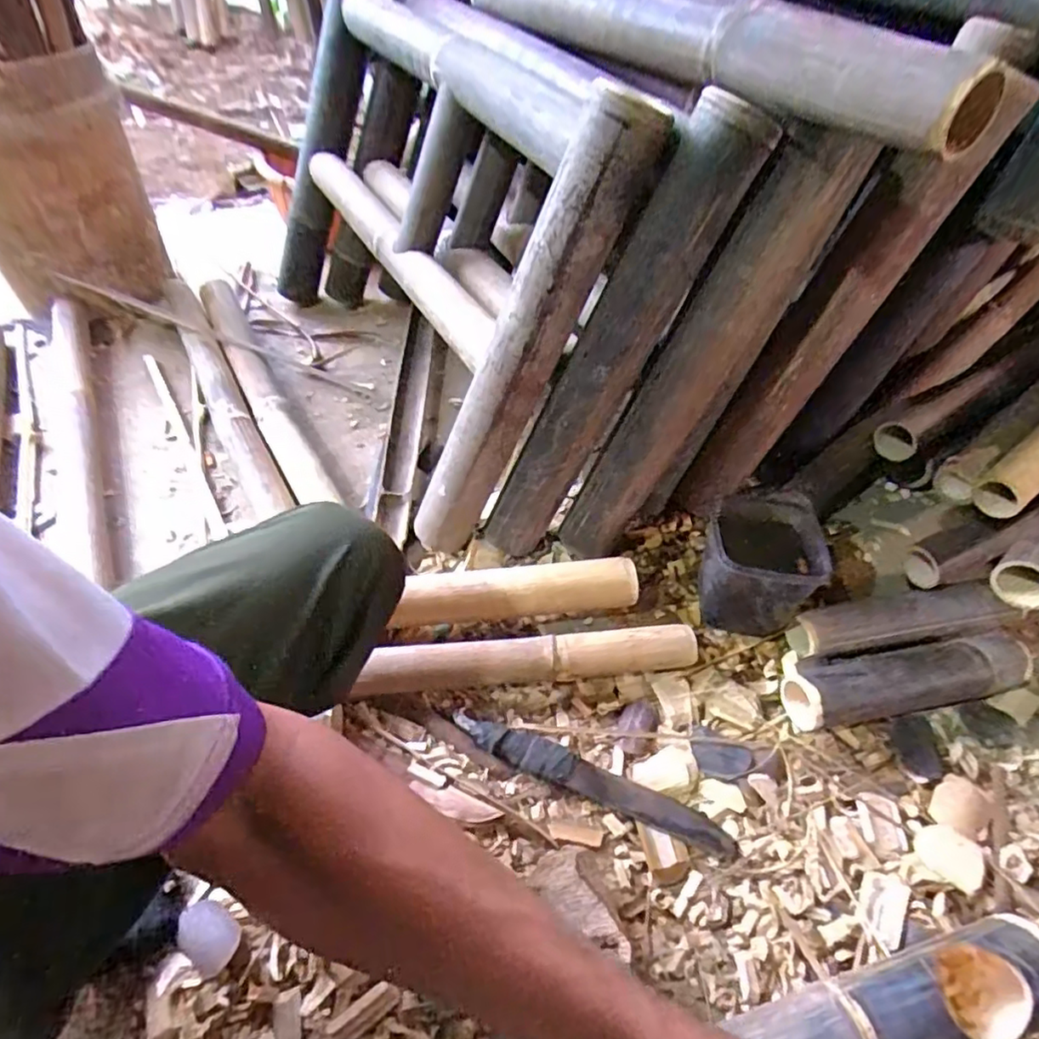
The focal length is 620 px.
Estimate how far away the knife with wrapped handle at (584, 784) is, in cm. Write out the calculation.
Opposite edges: (453, 720), (737, 844)
Physical size ≈ 29.8 cm
Size in pixels = √((737 − 453)² + (844 − 720)²) = 310 px
Depth = focal length × physical size ÷ size in pixels = 620 × 29.8 ÷ 310 = 59.6 cm
